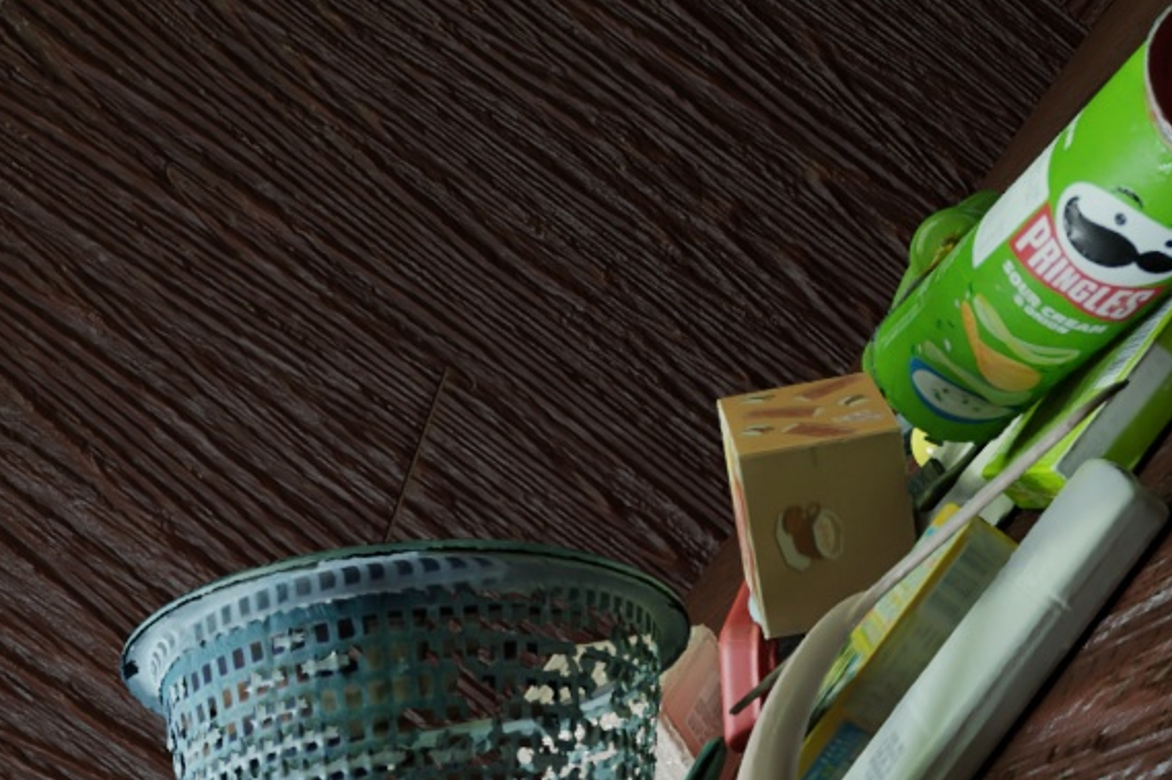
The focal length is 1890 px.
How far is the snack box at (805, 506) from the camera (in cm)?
89.7
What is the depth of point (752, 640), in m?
0.966
